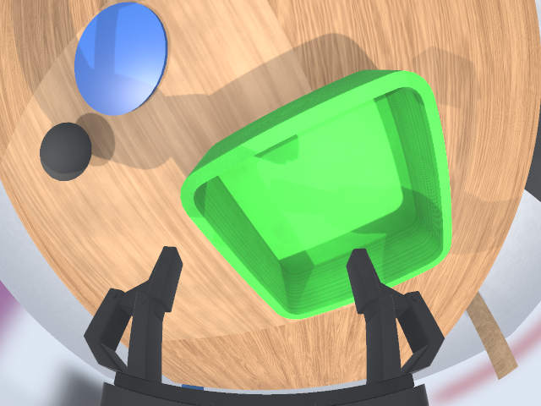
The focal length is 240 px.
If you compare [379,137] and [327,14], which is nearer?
[327,14]

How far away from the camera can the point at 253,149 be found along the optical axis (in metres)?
0.107

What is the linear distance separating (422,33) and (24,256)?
2813 millimetres

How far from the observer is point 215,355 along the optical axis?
0.345m

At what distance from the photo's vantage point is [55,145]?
0.114 metres

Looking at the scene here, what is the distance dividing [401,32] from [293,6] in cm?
7.4

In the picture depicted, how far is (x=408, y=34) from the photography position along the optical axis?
11.2 cm

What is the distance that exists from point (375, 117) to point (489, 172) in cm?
14.7

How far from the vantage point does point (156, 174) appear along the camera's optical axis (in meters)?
0.172

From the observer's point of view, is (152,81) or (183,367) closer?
(152,81)

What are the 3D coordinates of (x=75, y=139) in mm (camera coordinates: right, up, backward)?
(-142, 47, -126)

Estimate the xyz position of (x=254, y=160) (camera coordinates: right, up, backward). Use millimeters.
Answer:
(-11, 30, -162)

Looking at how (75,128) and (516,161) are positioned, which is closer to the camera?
(75,128)

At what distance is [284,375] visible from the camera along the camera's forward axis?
396 mm

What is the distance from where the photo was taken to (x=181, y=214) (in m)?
0.190

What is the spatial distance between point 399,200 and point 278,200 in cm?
10.1

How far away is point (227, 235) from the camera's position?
0.474 feet
